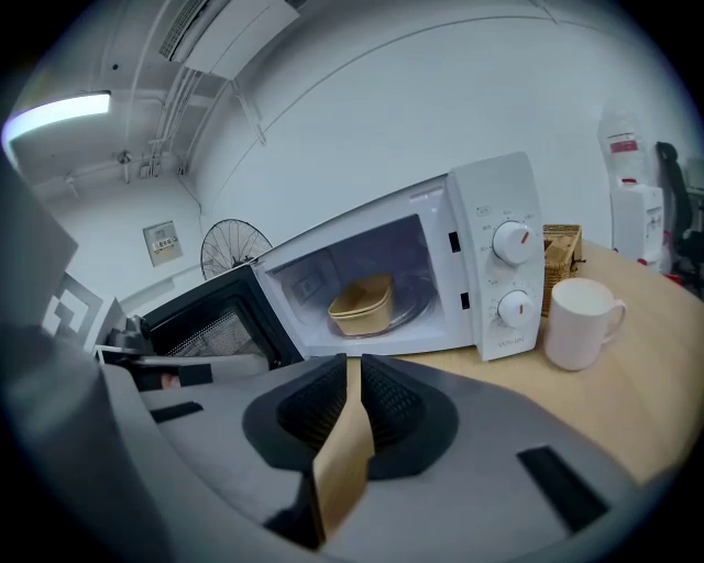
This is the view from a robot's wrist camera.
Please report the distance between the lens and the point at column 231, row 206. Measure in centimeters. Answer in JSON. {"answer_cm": 140.9}
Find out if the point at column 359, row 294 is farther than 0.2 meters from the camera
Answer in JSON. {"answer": true}
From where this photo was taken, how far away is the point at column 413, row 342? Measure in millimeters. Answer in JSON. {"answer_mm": 236}
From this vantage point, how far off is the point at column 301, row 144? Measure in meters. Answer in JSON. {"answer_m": 0.931}
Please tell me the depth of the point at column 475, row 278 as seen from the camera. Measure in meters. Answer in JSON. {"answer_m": 0.155}
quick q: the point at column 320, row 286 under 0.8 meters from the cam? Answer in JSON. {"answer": true}
